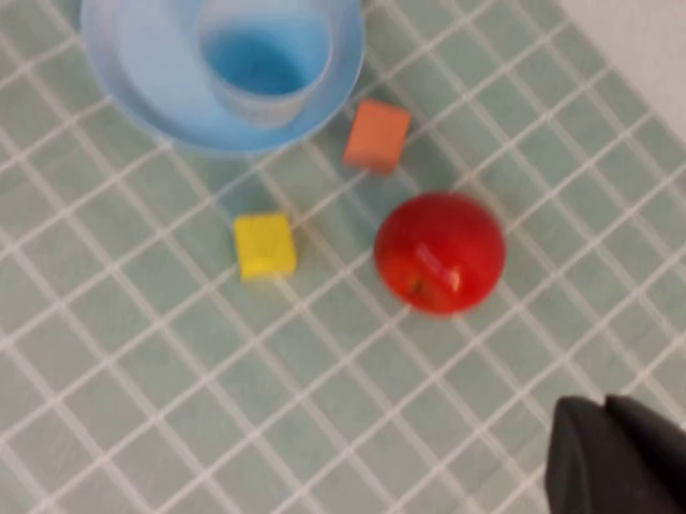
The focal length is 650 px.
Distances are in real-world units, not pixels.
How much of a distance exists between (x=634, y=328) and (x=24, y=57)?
468mm

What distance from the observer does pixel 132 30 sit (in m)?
0.45

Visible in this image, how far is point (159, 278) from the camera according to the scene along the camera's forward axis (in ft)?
1.42

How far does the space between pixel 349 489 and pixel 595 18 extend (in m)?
0.39

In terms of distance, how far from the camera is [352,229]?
459mm

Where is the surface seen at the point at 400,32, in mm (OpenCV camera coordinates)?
(49, -174, 488)

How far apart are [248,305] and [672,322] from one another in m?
0.31

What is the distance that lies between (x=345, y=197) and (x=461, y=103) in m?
0.12

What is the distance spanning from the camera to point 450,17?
496mm

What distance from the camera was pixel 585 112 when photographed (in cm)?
49.9

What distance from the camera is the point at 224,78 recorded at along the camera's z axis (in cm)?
45.2

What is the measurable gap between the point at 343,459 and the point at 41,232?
0.25 m

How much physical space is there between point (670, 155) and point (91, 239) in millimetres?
430

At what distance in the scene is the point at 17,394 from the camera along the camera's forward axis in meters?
0.41

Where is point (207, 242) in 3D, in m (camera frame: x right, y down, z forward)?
(-0.087, -0.015, 0.442)

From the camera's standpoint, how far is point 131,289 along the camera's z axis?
16.94 inches

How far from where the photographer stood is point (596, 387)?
0.47 m

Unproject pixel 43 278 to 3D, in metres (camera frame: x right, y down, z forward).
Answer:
(-0.189, 0.010, 0.423)
